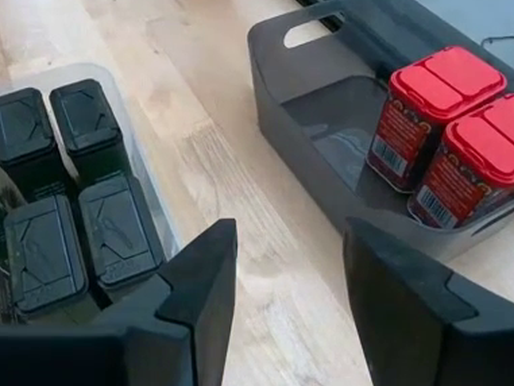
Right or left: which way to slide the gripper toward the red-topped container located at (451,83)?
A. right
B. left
A
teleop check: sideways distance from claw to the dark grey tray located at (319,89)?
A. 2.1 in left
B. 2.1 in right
B
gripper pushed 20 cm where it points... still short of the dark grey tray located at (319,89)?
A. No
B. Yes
B
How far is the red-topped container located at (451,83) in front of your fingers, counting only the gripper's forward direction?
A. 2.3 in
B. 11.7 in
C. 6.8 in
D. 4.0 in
C
